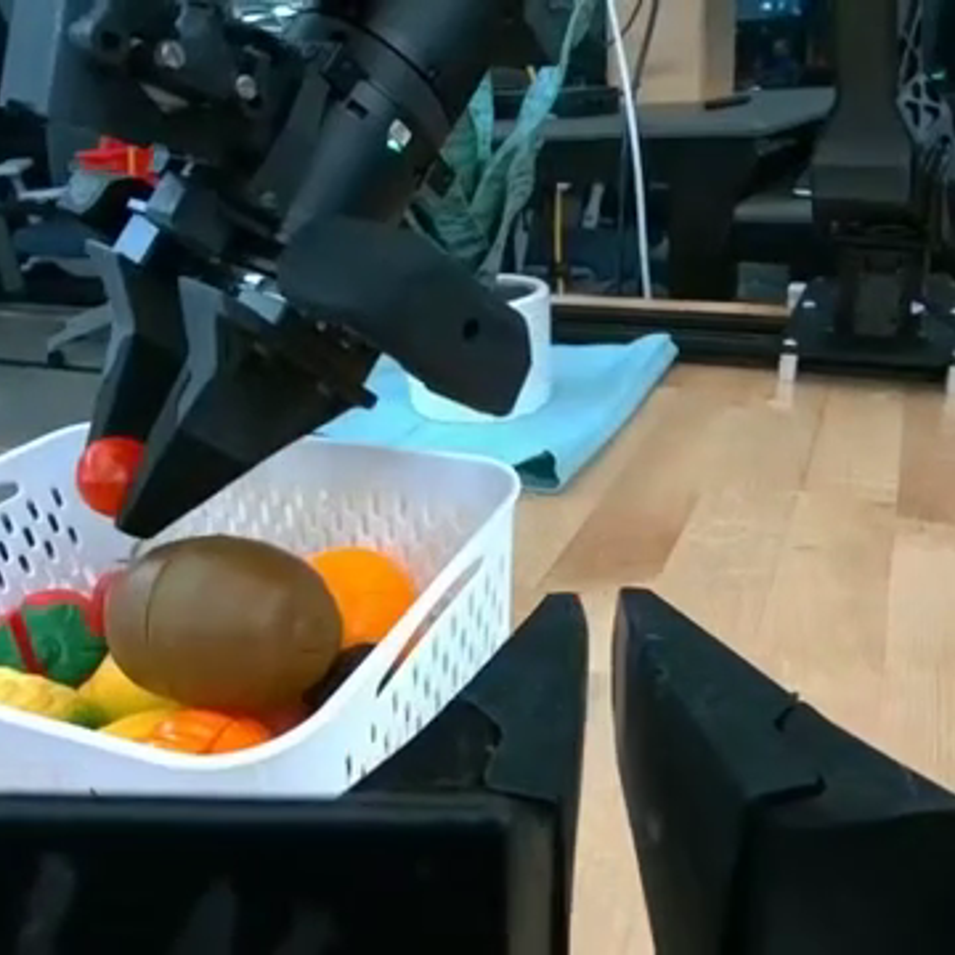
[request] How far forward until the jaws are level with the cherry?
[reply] 13.7 centimeters more.
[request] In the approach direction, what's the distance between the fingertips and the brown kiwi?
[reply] 9.7 centimeters forward.
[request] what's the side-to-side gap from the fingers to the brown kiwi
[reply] About 8.8 centimeters to the left.
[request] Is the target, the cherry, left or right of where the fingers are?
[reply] From what I can see, left.
